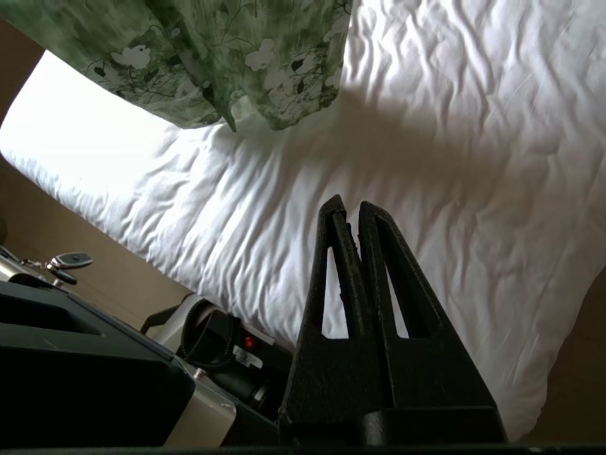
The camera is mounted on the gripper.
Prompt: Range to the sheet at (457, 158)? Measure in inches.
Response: The sheet at (457, 158) sits about 26.2 inches away.

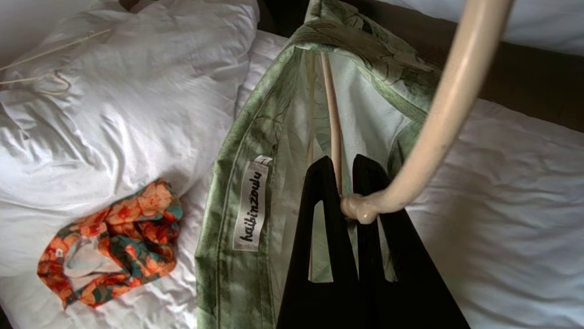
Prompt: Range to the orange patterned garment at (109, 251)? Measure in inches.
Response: The orange patterned garment at (109, 251) sits about 36.7 inches away.

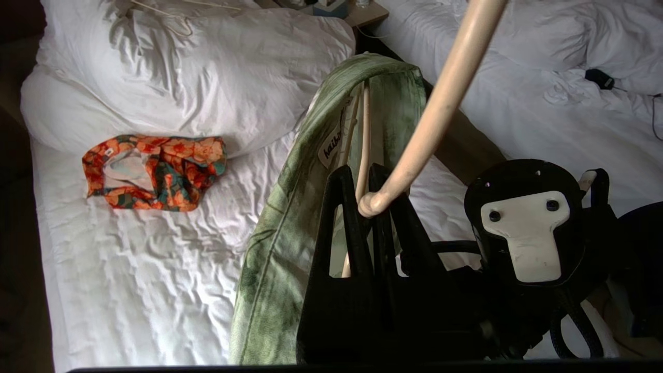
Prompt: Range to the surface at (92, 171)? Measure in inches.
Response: The surface at (92, 171) sits about 41.5 inches away.

